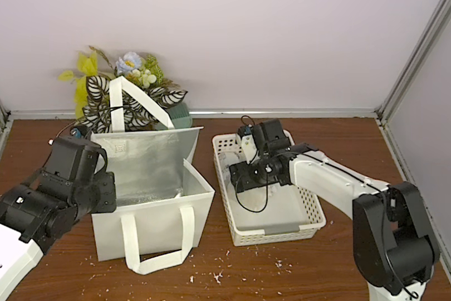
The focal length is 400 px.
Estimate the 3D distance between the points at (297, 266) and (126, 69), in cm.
60.3
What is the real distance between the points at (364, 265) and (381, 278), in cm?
3.2
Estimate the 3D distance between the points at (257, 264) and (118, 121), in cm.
46.2
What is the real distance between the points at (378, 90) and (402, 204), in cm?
75.2
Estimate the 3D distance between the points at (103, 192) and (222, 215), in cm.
42.1
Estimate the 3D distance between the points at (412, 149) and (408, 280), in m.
0.727
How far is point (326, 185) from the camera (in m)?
0.644
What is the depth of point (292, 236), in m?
0.940
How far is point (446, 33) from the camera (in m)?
1.002
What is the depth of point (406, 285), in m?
0.567
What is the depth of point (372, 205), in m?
0.545
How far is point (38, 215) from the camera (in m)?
0.490
